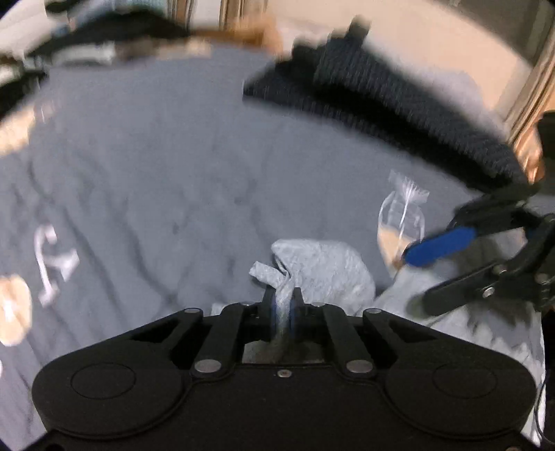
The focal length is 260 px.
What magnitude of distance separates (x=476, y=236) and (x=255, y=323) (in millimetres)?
153

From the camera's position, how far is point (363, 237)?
0.661 feet

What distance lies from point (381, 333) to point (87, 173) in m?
0.267

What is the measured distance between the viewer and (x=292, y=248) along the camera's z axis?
6.96 inches

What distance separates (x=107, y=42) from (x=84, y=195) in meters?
0.532

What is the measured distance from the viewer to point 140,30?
1.388 feet

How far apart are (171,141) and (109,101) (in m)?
0.183

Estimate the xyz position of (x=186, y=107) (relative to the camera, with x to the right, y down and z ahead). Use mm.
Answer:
(-124, -154, 288)

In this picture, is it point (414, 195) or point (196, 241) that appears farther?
point (414, 195)

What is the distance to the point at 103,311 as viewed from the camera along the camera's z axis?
0.127 meters

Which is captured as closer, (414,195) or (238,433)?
(238,433)

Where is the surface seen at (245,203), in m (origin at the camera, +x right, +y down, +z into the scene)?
(-0.031, -0.020, 0.204)

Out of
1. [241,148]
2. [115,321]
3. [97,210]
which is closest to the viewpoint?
[115,321]

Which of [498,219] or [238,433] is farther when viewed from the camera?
[498,219]

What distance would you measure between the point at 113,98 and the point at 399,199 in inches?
16.39

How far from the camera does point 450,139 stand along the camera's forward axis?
0.283 metres

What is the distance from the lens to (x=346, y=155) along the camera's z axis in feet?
0.880

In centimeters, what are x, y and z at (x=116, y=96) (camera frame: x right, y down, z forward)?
(-26.1, -20.5, 30.1)

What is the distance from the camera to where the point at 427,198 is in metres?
0.249

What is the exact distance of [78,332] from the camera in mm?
112

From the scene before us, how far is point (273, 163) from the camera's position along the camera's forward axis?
0.786 ft

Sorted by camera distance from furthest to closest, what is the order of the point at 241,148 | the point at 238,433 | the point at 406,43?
the point at 406,43 → the point at 241,148 → the point at 238,433

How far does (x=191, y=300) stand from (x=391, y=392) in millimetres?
128
